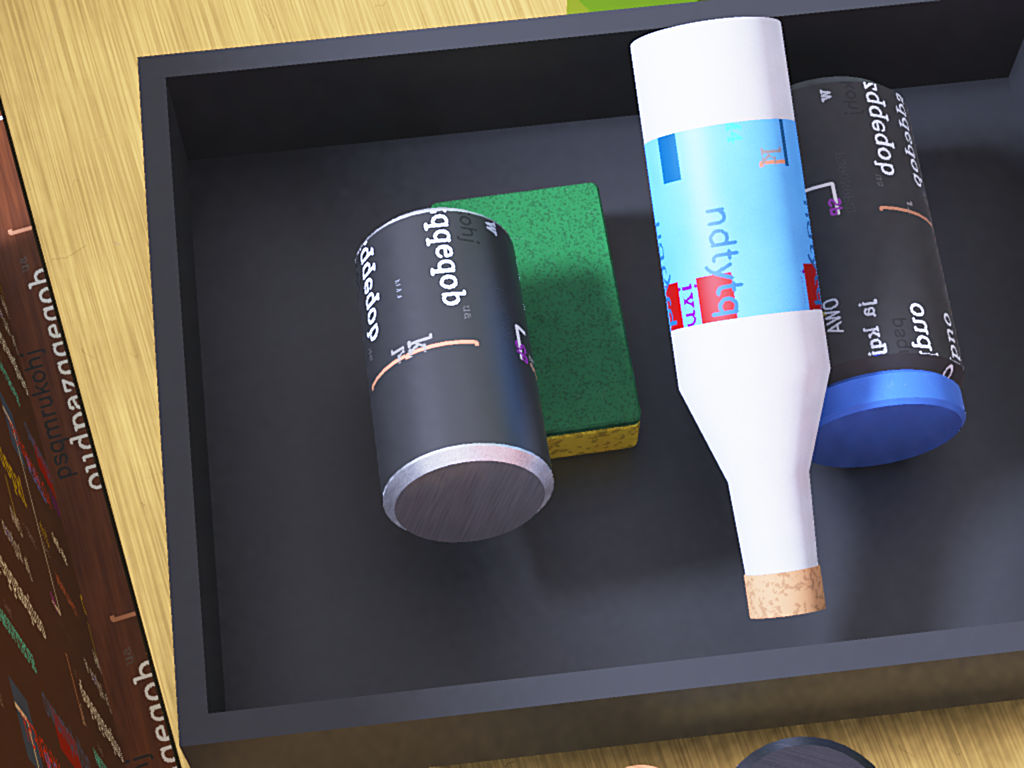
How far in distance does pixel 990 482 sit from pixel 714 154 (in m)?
0.203

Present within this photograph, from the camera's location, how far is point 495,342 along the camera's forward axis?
872 mm

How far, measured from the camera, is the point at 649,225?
3.310 feet

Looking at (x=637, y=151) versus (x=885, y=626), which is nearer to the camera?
(x=885, y=626)

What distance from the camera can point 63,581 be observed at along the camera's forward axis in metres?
1.768

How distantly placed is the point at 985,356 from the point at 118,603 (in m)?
1.070

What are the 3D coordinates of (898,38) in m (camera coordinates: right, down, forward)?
(0.170, -0.152, 0.997)

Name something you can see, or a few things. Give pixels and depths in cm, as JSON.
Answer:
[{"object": "bottle", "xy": [741, 283], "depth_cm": 86.6}]

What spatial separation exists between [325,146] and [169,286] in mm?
139

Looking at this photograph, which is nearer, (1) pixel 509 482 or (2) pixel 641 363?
(1) pixel 509 482

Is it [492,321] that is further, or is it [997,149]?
[997,149]

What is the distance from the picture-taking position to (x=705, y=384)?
0.873 metres

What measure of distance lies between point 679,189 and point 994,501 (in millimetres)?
204

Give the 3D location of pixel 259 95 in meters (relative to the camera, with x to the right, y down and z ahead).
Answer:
(-0.109, -0.125, 0.977)

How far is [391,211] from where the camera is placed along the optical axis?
101.1 centimetres

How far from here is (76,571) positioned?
1901 mm

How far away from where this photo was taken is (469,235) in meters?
0.899

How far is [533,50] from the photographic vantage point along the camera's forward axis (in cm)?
97.0
